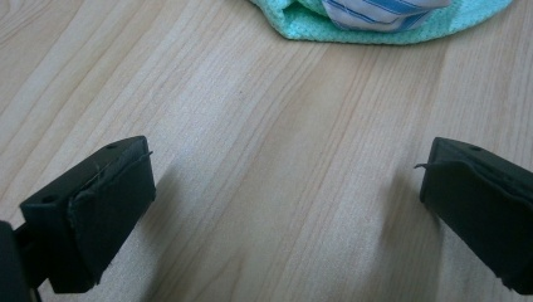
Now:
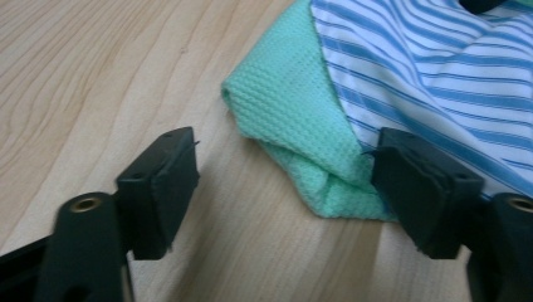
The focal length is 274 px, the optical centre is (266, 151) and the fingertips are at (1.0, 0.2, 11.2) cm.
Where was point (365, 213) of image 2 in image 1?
[322, 34]
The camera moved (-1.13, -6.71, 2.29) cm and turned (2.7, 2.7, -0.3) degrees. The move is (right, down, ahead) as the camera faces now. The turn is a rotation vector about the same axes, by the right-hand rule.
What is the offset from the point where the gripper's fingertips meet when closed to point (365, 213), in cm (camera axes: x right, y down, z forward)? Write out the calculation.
In image 1: (322, 34)
Lens distortion: small
Corrected for the turn = (322, 34) rotated by (-2.7, -2.7, 0.3) degrees = (308, 50)
Parallax in y = 50 - 213 = -163 px
Pixels from centre = 50 - 151 = -101 px
Depth = (focal length * move down - pixels from centre * move ahead) / parallax = (274 * (-6.71) - (-101) * 2.29) / (-163) = (-1838.54 - (-231.29)) / (-163) = -1607.25 / (-163) = 9.9 cm
Right of the camera = (x - centre x) * depth / focal length = (365 - 266) * 9.9 / 274 = 3.6 cm
Down from the camera = (y - centre y) * depth / focal length = (213 - 151) * 9.9 / 274 = 2.2 cm
From the fingertips = (right, down, depth) - fingertips = (3.6, 2.2, 9.9) - (1.0, 0.2, 11.2) = (2.6, 2.0, -1.3) cm
Between the fingers? maybe
